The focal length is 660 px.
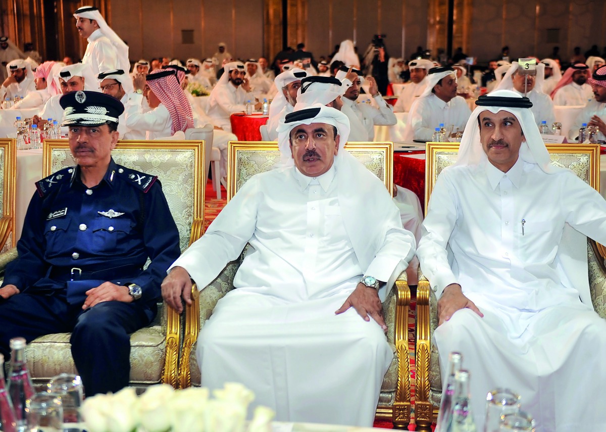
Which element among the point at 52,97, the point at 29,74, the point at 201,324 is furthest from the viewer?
the point at 29,74

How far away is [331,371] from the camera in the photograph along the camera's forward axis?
2420mm

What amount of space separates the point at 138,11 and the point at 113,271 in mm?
19347

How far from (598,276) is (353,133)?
276cm

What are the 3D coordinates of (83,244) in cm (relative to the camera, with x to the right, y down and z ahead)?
(-93, 12, 281)

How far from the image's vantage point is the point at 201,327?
2650mm

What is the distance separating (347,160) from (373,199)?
0.23 metres

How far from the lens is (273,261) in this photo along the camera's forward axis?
2.88 metres

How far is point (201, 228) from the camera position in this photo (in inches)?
122

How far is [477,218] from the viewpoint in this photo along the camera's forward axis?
113 inches

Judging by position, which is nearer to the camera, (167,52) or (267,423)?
(267,423)

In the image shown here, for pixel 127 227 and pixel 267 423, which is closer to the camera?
pixel 267 423

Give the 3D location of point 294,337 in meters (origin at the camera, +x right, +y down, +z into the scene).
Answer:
(-0.03, 0.45, 2.44)

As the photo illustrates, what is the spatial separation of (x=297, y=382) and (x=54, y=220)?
1.29m

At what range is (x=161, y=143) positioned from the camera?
3303 millimetres

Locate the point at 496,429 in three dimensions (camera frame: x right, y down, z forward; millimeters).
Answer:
(388, 429, 1327)

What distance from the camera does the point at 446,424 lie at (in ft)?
4.60

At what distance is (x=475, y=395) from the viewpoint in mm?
2385

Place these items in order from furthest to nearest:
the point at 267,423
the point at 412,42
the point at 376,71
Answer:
1. the point at 412,42
2. the point at 376,71
3. the point at 267,423

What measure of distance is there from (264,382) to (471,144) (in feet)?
4.63

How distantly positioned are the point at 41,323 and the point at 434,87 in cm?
451

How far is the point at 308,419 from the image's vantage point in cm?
246

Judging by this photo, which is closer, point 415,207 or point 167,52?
point 415,207
